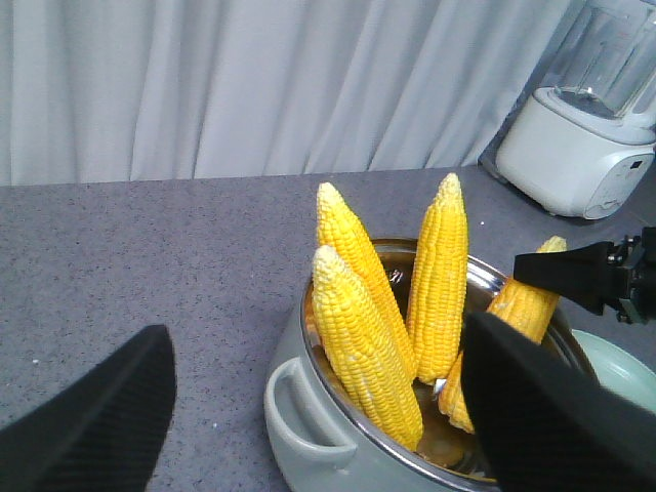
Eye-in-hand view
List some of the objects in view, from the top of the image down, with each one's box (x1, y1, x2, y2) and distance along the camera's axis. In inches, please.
- white blender: [496, 0, 656, 219]; 33.0 in
- gray metal pot: [264, 239, 594, 492]; 12.9 in
- pale green plate: [572, 330, 656, 414]; 23.8 in

